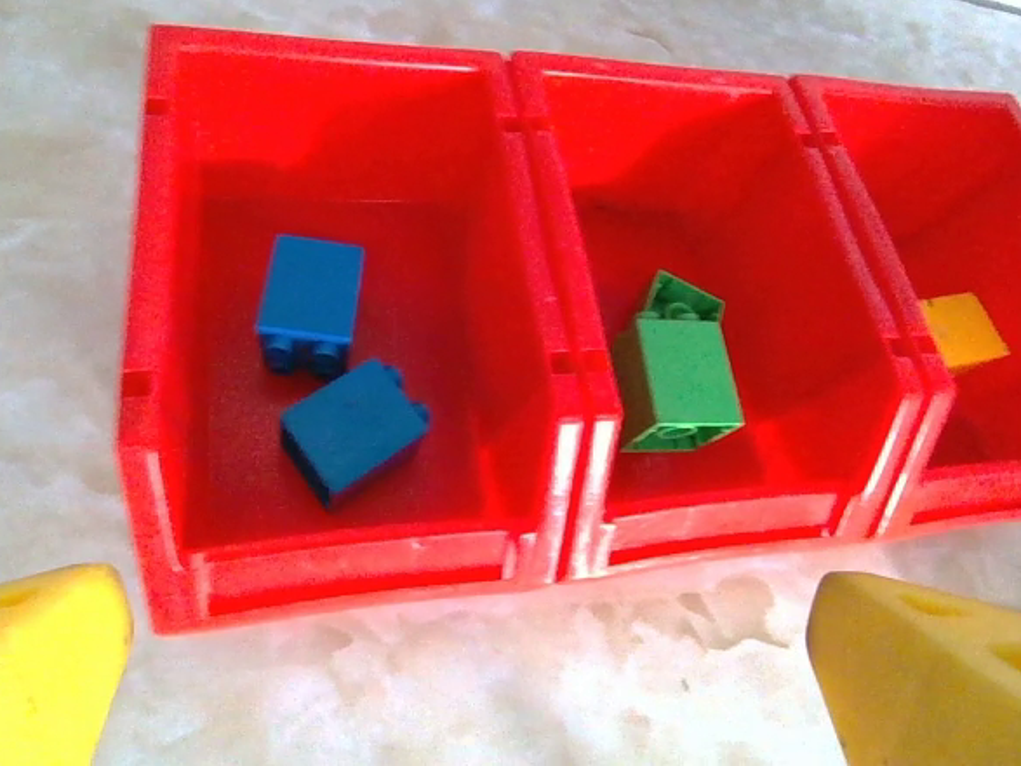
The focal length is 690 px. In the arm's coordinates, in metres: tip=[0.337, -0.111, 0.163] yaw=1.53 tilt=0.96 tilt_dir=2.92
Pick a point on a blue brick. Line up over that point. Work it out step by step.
Blue brick: at (357, 425)
Spot straight below the gripper: (351, 663)
Offset right in the image ≈ -0.008 m
Offset up in the image ≈ 0.069 m
Image right, in the arm's axes = (cos(yaw), sin(yaw)) = (cos(1.53), sin(1.53)) = (0.041, 0.999)
Image up, in the arm's axes = (-sin(yaw), cos(yaw)) = (-0.999, 0.041)
Move = offset right × image right + offset up × image up = -0.008 × (0.041, 0.999) + 0.069 × (-0.999, 0.041) = (-0.069, -0.005) m
Target = tip + move = (0.337, -0.111) + (-0.069, -0.005) = (0.268, -0.116) m
Distance to move = √((-0.069)² + (-0.005)²) = 0.069 m
Lined up to begin with (within 0.02 m)? 0.069 ≥ 0.02, so no
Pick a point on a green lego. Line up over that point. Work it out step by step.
Green lego: at (673, 373)
Spot straight below the gripper: (351, 663)
Offset right in the image ≈ 0.093 m
Offset up in the image ≈ 0.087 m
Image right, in the arm's axes = (cos(yaw), sin(yaw)) = (cos(1.53), sin(1.53)) = (0.041, 0.999)
Image up, in the arm's axes = (-sin(yaw), cos(yaw)) = (-0.999, 0.041)
Move = offset right × image right + offset up × image up = 0.093 × (0.041, 0.999) + 0.087 × (-0.999, 0.041) = (-0.083, 0.096) m
Target = tip + move = (0.337, -0.111) + (-0.083, 0.096) = (0.254, -0.015) m
Distance to move = √((-0.083)² + 0.096²) = 0.127 m
Lined up to begin with (within 0.02 m)? 0.127 ≥ 0.02, so no
